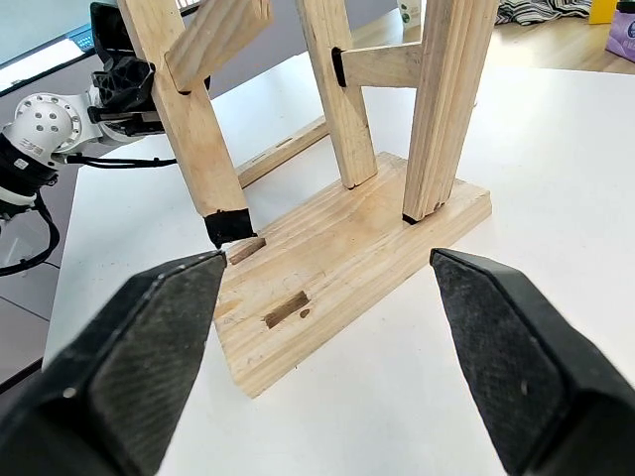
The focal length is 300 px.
What distance separates the spot at (423, 113) from the camera?
(A) 17.9cm (B) 66.8cm (C) 34.6cm
(A) 17.9cm

Which is at less depth: the spot at (414, 62) or the spot at (174, 314)?
(A) the spot at (174, 314) (B) the spot at (414, 62)
(A) the spot at (174, 314)

Has the spot at (477, 61) got more than 34cm of space between it and the camera?
(A) Yes (B) No
(B) No

